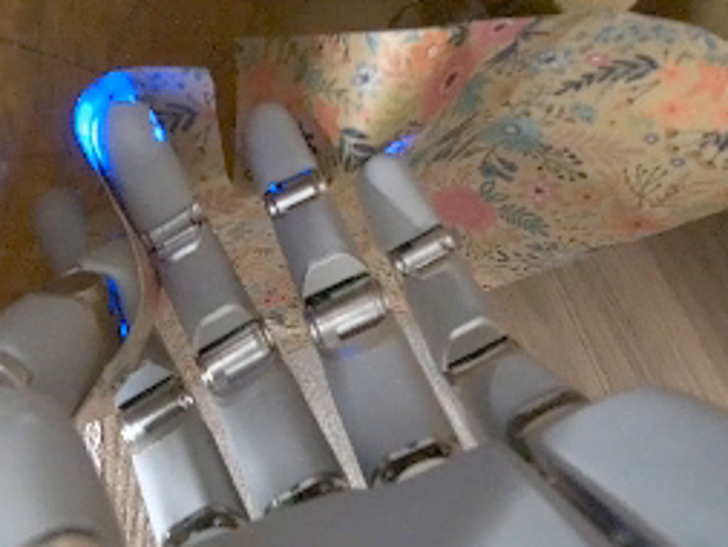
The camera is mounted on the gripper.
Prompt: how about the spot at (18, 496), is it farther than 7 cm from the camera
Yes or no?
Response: no

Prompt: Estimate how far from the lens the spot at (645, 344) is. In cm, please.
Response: Roughly 35.7 cm.

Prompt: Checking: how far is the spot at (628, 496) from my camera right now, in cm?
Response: Maybe 7.2 cm.

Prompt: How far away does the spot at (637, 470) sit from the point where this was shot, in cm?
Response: Somewhere near 7.5 cm.

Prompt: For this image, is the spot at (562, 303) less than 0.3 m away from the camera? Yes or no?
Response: no

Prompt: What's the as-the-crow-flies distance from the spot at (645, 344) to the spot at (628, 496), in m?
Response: ~0.304 m

